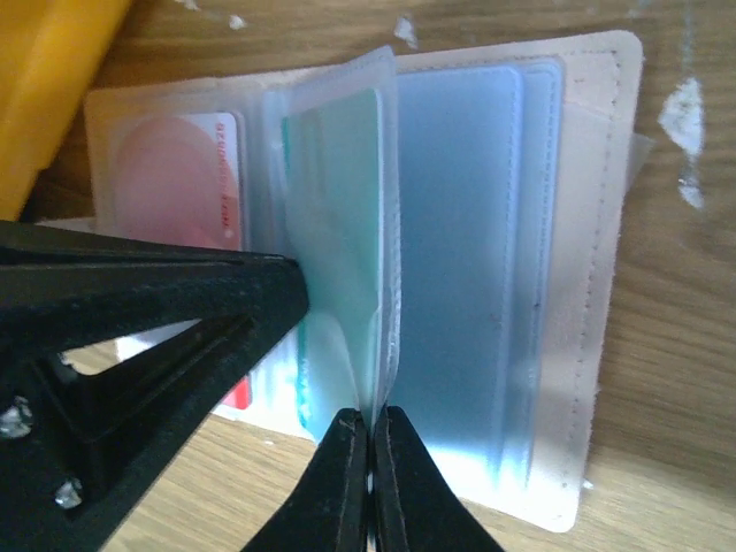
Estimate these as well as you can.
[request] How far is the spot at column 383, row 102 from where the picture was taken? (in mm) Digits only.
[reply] 99
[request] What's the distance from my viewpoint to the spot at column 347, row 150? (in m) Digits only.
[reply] 0.102
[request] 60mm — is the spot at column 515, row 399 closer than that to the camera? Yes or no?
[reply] no
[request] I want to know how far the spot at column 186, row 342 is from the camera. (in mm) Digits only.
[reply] 111
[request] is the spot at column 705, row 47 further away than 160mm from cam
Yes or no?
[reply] no
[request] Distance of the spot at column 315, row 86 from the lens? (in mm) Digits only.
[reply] 110
